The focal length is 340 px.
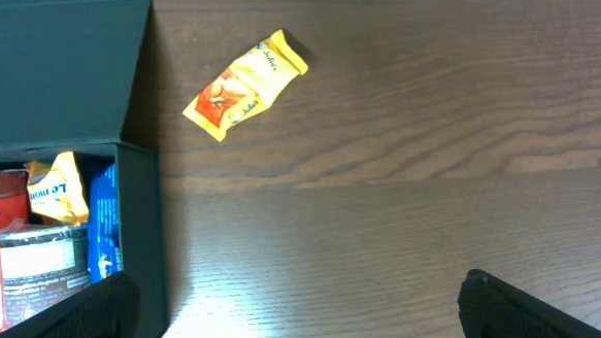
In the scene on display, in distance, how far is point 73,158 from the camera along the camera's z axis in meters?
0.287

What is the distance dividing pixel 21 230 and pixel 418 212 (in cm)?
36.6

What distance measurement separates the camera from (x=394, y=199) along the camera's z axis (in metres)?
0.347

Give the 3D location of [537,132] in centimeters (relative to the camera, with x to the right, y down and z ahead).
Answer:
(25.1, -3.9, 35.5)

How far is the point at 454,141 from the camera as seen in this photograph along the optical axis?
352mm

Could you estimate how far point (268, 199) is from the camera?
34.4 centimetres

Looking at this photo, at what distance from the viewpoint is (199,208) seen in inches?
13.44

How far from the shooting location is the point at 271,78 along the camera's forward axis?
324 millimetres

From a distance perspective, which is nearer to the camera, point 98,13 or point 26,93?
point 26,93

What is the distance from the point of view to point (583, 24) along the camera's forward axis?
36.3 centimetres

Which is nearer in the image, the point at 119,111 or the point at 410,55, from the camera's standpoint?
the point at 119,111

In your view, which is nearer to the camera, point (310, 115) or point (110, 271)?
point (110, 271)

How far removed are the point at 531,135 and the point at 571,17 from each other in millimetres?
136

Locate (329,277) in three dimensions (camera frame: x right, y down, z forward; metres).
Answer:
(0.030, 0.111, 0.341)

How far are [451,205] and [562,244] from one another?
124 millimetres

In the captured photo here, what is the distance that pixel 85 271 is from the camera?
0.288 metres

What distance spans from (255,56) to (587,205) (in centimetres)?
37.7

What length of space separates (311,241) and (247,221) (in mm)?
69

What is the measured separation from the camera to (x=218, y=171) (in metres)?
0.344

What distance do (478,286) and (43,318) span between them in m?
0.099

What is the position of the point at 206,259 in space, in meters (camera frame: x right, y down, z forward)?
(-0.096, 0.092, 0.339)
